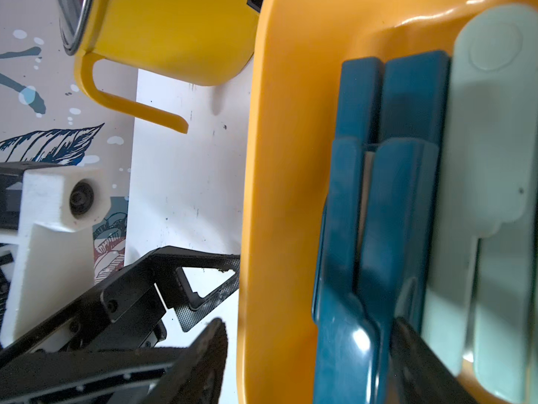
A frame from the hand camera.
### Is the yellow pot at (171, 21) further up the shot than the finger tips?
yes

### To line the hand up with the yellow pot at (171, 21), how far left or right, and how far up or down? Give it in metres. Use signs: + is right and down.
-0.10, -0.11

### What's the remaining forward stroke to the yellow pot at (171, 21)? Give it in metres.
0.14

